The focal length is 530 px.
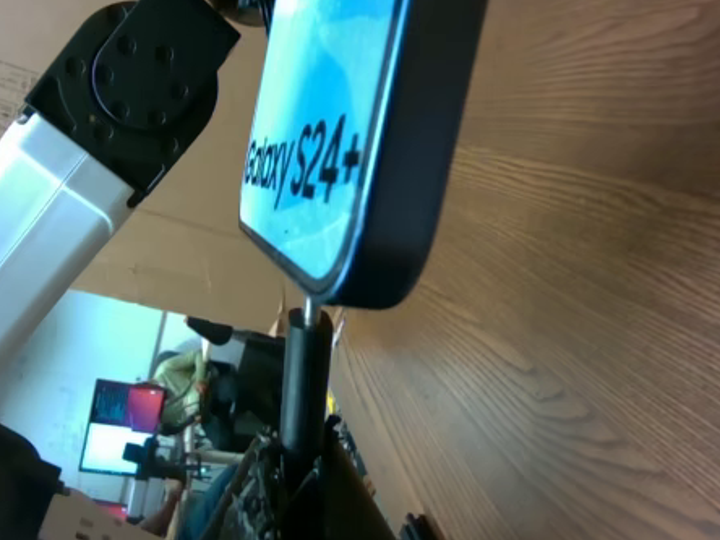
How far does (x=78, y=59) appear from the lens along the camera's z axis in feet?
0.620

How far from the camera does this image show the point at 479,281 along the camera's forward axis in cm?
55.0

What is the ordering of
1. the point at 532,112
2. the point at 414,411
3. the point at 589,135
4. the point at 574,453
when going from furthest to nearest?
the point at 414,411
the point at 532,112
the point at 589,135
the point at 574,453

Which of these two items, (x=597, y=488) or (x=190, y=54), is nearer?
(x=190, y=54)

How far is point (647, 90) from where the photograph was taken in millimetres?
408

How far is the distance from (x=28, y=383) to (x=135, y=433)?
1.573 meters

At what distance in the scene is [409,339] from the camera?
0.657 metres

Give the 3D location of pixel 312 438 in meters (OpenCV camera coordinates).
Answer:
(-0.008, 0.027, 0.084)

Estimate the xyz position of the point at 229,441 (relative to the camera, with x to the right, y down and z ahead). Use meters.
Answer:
(-0.780, 1.024, 3.074)

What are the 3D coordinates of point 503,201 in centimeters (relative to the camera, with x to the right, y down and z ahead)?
(14.2, -6.8, 54.4)

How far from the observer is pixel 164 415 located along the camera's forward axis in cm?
226.4

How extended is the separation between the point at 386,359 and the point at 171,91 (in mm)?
548

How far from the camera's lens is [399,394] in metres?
0.646

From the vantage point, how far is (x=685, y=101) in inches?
14.80

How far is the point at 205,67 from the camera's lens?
0.201 m

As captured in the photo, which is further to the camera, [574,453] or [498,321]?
[498,321]

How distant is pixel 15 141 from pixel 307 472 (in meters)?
0.189

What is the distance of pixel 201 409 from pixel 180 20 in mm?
3093

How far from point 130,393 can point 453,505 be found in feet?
6.818

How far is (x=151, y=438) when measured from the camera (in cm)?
210.1

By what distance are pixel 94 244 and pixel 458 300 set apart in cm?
42.5

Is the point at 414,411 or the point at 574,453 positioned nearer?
the point at 574,453

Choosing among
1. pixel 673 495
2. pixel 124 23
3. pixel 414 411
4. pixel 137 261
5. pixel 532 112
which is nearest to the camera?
pixel 124 23
